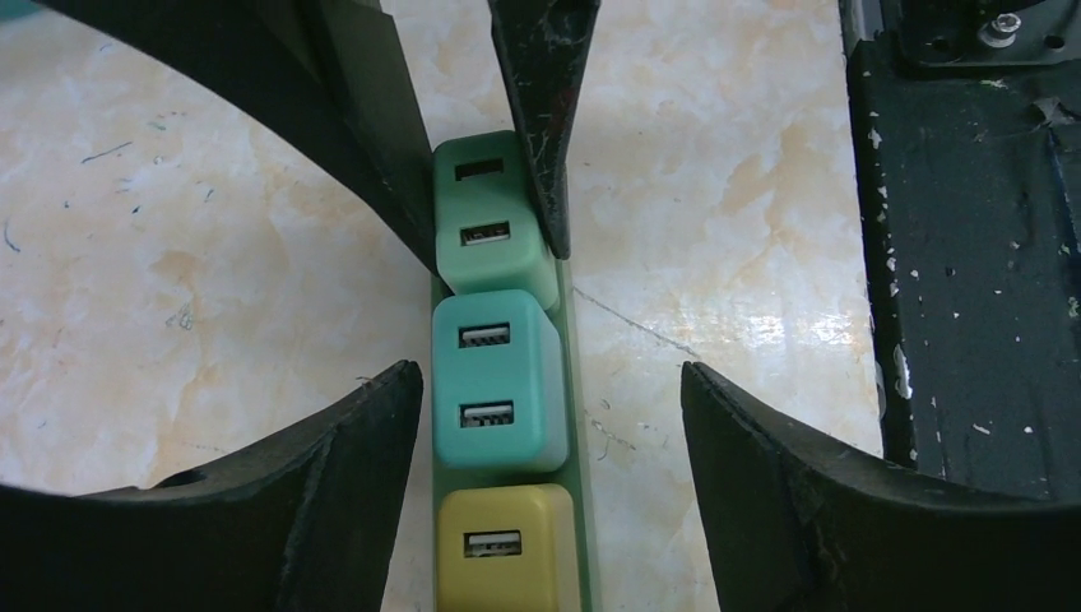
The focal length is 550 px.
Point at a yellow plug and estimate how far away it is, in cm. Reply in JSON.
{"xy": [505, 528], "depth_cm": 11.4}
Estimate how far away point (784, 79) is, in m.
0.23
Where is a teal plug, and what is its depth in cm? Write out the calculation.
Position in the image: (497, 351)
Edges: (500, 291), (500, 469)
Size in pixels = 469 - 291 = 178 px
Actual size ≈ 4.0 cm
Distance = focal length × actual size / size in pixels = 550 × 4.0 / 178 = 12.4 cm
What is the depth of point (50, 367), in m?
0.22
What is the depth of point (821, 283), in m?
0.20
